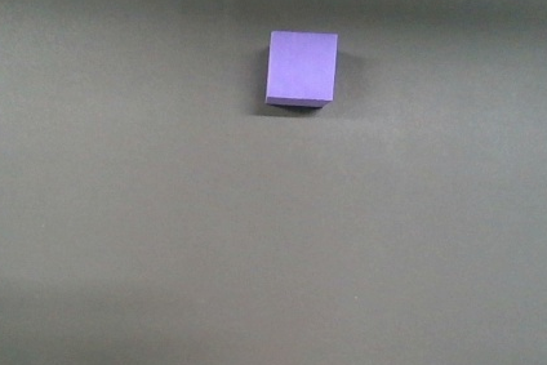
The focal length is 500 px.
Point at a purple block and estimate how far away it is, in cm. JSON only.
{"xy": [302, 56], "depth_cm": 46.1}
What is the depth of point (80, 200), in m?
0.55
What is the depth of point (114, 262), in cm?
55.6
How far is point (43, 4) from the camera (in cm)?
52.0
